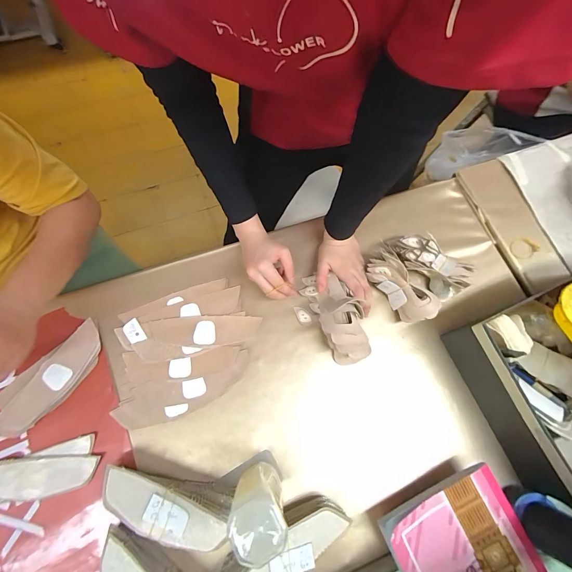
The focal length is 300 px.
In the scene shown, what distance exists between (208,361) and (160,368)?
73 mm

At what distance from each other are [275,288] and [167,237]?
1012 millimetres

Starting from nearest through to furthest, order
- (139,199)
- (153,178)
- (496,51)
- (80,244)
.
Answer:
(496,51) → (80,244) → (139,199) → (153,178)

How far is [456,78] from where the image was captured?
21.7 centimetres

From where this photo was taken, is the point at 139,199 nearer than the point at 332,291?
No

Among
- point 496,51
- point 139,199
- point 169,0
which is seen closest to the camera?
point 496,51

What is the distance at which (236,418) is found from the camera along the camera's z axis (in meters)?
0.453

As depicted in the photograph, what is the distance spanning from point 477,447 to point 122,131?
2046mm

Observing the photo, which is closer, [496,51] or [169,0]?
[496,51]

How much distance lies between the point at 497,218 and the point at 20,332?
800 millimetres

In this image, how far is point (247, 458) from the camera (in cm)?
44.2

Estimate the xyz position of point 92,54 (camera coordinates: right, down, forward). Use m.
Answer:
(-1.048, -1.253, 1.603)

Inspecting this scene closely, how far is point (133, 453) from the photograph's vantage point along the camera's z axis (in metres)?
0.436

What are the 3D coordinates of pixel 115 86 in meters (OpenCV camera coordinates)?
(-0.955, -1.117, 1.656)

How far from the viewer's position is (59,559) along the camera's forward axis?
390 mm

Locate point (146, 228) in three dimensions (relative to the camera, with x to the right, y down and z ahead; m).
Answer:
(-0.631, -0.260, 1.339)

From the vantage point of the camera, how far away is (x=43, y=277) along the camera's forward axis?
0.422 metres

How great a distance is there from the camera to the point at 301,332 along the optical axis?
505 millimetres

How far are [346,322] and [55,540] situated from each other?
0.501 meters

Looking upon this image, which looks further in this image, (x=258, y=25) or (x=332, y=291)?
(x=332, y=291)

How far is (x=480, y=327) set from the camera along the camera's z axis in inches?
16.07

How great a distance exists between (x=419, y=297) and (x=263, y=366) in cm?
28.0

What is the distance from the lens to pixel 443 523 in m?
0.388
